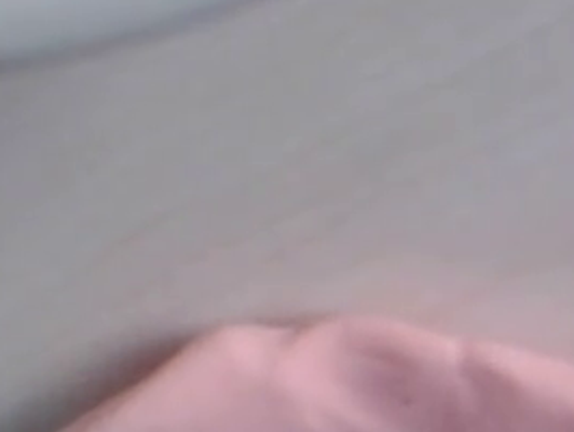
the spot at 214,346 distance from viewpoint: 10.3 cm
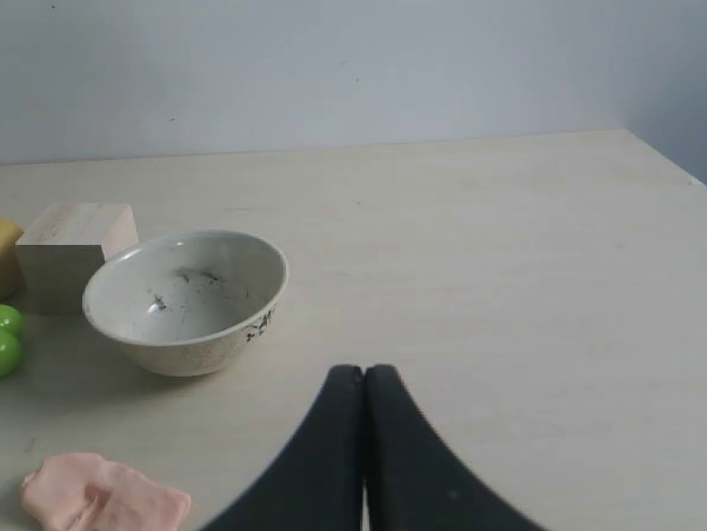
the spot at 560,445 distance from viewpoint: 32.7 cm
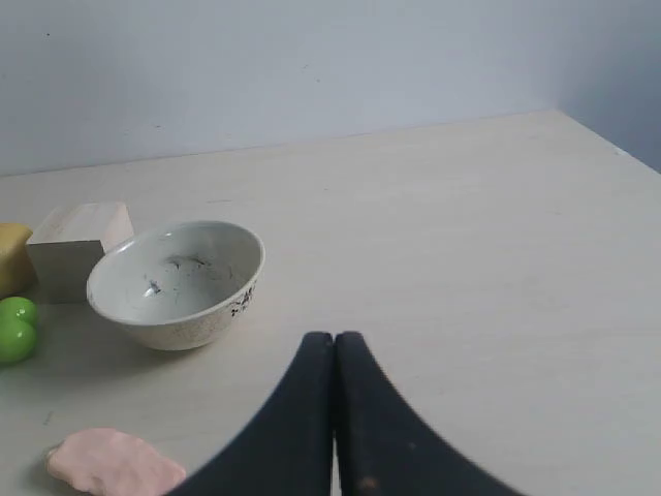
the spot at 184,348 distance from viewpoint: 34.8 cm
